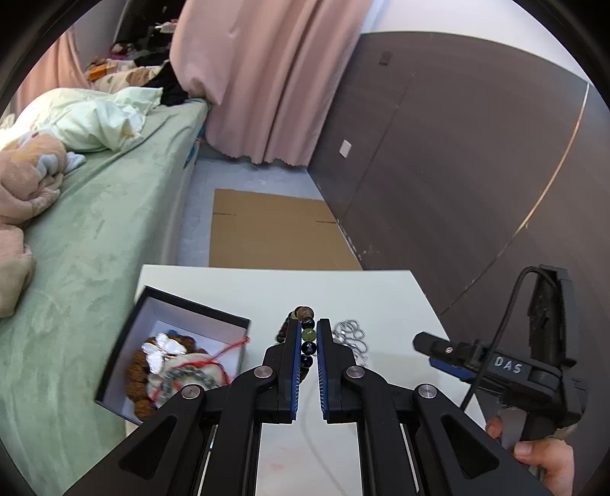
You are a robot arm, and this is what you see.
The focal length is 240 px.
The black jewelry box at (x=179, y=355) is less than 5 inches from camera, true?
No.
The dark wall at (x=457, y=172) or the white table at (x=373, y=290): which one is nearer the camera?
white table
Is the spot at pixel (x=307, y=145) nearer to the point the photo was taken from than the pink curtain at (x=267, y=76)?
No.
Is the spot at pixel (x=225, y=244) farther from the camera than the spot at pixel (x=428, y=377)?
Yes.
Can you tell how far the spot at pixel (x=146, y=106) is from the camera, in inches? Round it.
24
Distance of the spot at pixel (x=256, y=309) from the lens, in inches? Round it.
11
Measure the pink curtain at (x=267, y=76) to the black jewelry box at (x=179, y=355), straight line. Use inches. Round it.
58
